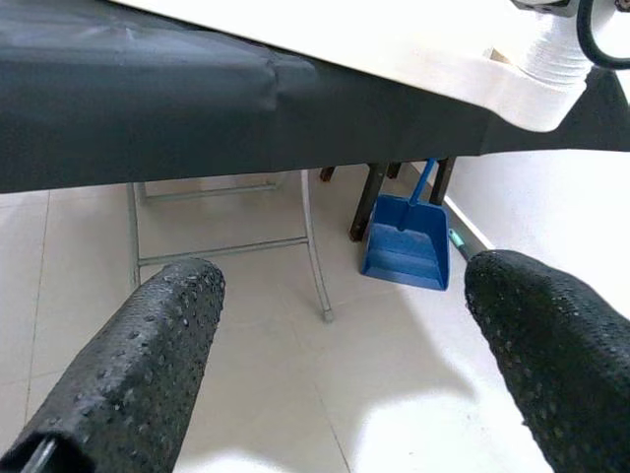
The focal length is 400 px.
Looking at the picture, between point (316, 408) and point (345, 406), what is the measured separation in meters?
0.06

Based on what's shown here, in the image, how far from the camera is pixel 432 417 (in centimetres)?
81.9

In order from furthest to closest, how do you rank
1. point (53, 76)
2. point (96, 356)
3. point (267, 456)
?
1. point (267, 456)
2. point (53, 76)
3. point (96, 356)

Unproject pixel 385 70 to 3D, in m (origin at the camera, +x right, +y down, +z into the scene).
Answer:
(0.054, -0.137, 0.333)

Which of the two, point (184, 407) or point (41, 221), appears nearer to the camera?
point (184, 407)

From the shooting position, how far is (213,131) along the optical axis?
309 mm

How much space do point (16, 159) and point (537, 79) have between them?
1.273 ft

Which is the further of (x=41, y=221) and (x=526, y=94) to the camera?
(x=41, y=221)

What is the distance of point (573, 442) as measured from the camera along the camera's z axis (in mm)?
65

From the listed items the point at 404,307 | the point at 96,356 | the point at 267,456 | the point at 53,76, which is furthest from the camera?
the point at 404,307

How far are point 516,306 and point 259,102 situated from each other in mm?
272

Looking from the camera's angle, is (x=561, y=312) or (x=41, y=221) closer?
(x=561, y=312)

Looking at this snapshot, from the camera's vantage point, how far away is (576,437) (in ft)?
0.21

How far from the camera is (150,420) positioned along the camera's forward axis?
61 millimetres

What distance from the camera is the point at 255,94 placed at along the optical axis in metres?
0.31

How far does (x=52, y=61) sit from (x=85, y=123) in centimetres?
4.0

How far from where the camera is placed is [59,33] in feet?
0.87

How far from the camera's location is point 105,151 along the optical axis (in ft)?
0.94

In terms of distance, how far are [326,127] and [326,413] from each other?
633 mm

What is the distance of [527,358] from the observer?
7.7cm

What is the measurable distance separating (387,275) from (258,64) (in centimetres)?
78.9

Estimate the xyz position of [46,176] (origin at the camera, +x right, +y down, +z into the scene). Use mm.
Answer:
(-193, -42, 282)

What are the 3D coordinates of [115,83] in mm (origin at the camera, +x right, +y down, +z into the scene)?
(-138, -103, 269)
